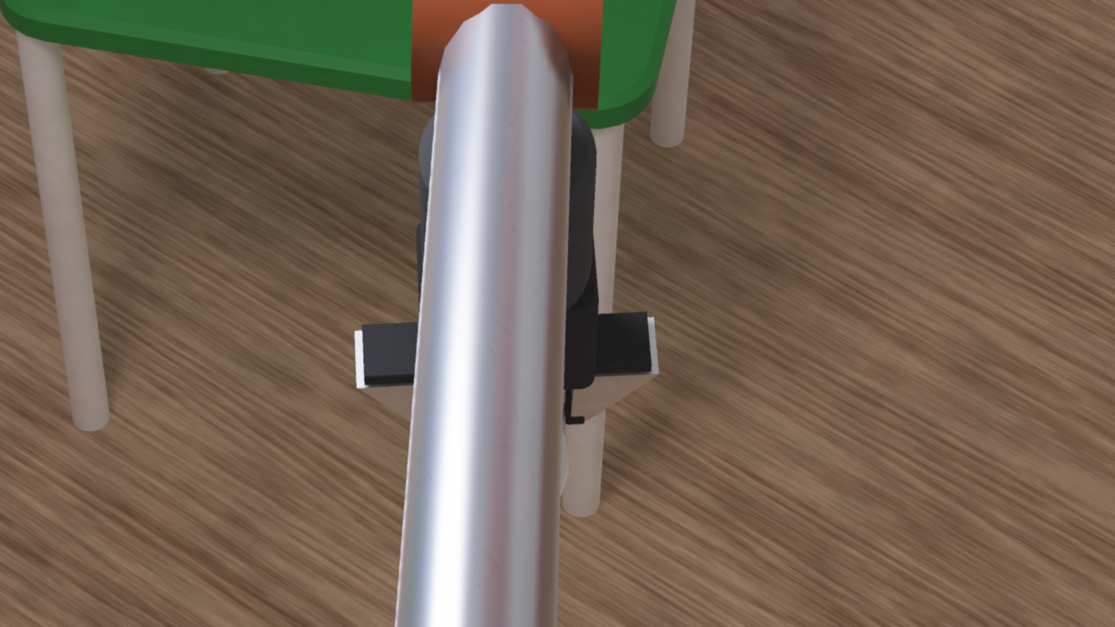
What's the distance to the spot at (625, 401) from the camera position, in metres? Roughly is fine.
2.5
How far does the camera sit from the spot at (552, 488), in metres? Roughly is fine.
0.8
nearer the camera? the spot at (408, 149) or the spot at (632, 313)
spot at (632, 313)
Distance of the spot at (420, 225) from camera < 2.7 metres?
yes
